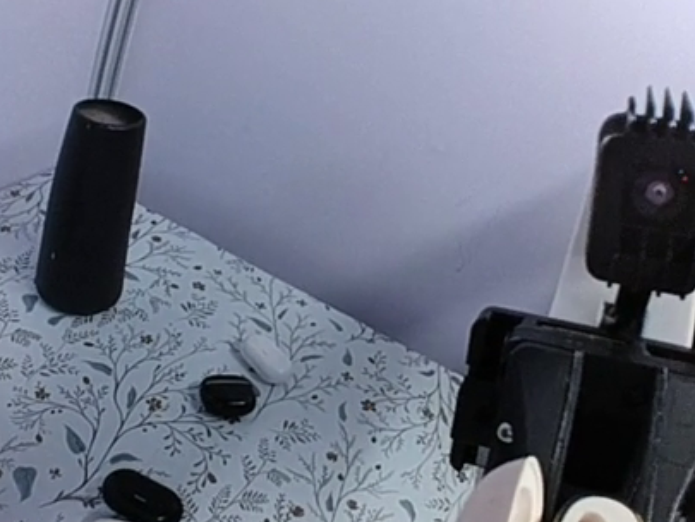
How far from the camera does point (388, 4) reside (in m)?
0.657

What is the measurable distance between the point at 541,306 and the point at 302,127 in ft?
1.264

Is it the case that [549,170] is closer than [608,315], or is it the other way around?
[608,315]

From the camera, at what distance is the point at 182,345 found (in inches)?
23.42

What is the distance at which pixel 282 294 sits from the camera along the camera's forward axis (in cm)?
74.9

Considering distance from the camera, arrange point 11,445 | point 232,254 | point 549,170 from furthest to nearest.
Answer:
point 232,254
point 549,170
point 11,445

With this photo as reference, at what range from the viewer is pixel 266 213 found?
0.806 m

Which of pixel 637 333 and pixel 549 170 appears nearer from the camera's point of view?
pixel 637 333

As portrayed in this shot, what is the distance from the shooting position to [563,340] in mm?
174

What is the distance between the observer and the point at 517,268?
2.381ft

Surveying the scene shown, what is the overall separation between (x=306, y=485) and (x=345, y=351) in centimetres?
22.0

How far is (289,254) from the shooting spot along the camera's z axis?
0.817 meters

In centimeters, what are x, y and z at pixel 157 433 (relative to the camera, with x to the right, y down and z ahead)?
(-16.9, 15.3, 48.5)

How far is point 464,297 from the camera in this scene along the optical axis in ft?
2.499

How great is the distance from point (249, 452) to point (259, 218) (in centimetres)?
38.2

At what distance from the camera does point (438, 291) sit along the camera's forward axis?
769mm

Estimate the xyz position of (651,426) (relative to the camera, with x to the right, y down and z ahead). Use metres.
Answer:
(0.083, 0.043, 0.140)

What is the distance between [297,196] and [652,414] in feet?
2.200

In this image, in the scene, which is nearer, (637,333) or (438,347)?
(637,333)

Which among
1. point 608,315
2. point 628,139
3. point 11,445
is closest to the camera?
point 628,139

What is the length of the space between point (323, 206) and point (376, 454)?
34.2 centimetres

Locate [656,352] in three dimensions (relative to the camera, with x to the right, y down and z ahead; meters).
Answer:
(0.102, 0.029, 0.173)

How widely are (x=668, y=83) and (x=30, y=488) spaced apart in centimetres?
75.6
